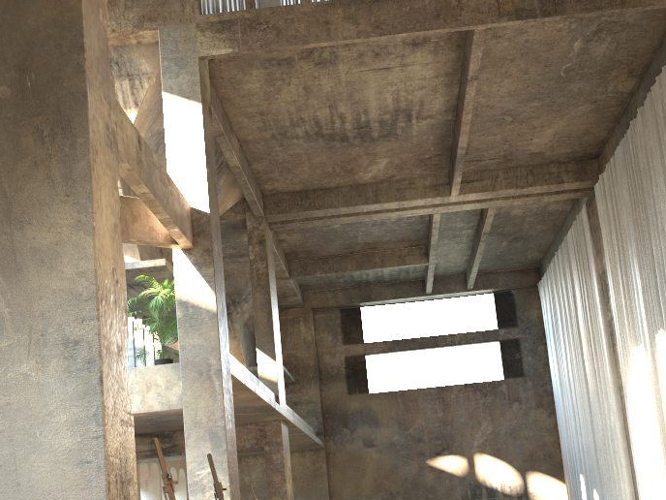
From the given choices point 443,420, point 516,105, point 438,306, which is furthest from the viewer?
point 438,306

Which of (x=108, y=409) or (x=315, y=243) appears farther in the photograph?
(x=315, y=243)

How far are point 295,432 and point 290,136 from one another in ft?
27.3

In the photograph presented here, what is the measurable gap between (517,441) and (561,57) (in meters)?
15.6

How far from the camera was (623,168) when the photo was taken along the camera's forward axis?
713 inches

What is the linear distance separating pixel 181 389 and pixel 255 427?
6902mm

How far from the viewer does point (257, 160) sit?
1932 centimetres

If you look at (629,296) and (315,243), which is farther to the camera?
(315,243)

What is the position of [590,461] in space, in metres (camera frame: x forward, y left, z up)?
(22.86, -7.17, -5.83)

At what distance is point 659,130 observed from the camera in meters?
15.8

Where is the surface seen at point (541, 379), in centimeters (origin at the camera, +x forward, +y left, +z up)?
(2864, -716, -438)

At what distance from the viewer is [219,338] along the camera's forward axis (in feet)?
41.8

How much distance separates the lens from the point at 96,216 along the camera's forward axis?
6025mm

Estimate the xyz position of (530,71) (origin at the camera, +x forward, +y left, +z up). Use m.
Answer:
(16.56, -3.73, 3.31)

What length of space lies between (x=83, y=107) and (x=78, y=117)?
0.27ft

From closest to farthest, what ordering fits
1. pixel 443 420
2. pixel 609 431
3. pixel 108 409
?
pixel 108 409 → pixel 609 431 → pixel 443 420

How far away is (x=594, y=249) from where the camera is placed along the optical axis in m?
21.3

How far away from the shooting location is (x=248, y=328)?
28.2 m

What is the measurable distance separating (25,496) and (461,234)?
68.3 ft

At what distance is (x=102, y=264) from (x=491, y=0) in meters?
9.81

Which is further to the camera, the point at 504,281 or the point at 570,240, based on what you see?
the point at 504,281

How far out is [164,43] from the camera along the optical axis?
14236 millimetres

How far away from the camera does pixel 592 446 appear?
22.3m
